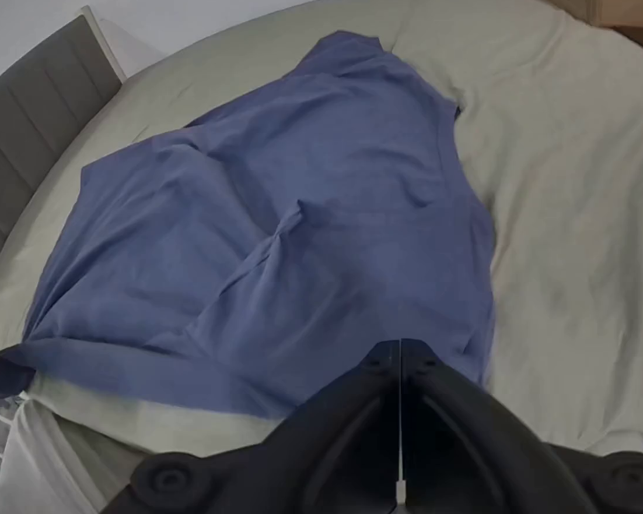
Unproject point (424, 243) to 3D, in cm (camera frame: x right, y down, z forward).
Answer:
(7.8, -1.0, 24.4)

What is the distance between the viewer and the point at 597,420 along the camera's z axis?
0.14m

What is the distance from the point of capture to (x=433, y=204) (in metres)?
0.26

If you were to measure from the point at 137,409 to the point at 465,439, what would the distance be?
0.985 ft

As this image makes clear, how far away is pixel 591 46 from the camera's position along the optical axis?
31.9 cm

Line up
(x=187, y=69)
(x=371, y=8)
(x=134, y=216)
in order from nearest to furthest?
1. (x=134, y=216)
2. (x=371, y=8)
3. (x=187, y=69)

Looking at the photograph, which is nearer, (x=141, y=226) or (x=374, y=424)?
(x=374, y=424)

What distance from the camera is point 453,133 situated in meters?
0.30

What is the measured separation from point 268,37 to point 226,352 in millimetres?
780

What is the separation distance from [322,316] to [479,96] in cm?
30.4

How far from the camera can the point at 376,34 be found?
51.5 cm

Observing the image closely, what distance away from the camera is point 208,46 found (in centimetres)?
88.1

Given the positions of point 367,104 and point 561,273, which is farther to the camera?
point 367,104

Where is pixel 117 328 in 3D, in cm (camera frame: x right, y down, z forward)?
(-21.2, 7.9, 30.4)

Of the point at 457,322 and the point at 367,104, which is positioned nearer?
the point at 457,322

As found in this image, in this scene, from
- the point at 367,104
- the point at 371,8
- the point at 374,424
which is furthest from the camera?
the point at 371,8

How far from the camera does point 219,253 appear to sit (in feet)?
1.02

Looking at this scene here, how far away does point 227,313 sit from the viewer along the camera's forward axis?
26.4 centimetres

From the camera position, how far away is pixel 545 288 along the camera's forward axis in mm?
192

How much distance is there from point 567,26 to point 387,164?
0.49 m

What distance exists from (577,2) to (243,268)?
75.7 cm

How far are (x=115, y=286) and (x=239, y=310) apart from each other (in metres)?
0.20

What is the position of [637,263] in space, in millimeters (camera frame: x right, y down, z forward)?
(228, 15, 167)
